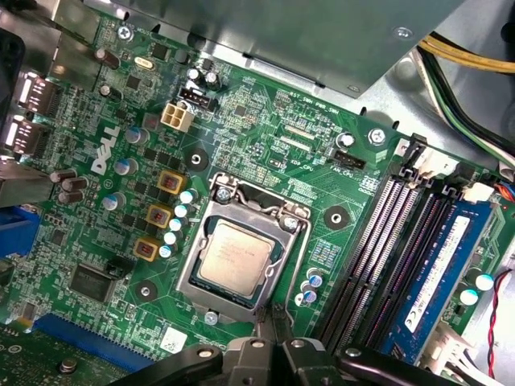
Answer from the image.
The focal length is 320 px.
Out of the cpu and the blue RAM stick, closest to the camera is the blue RAM stick.
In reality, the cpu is 0.03 meters wide.
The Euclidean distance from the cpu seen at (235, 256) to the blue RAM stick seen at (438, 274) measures 0.09 meters.
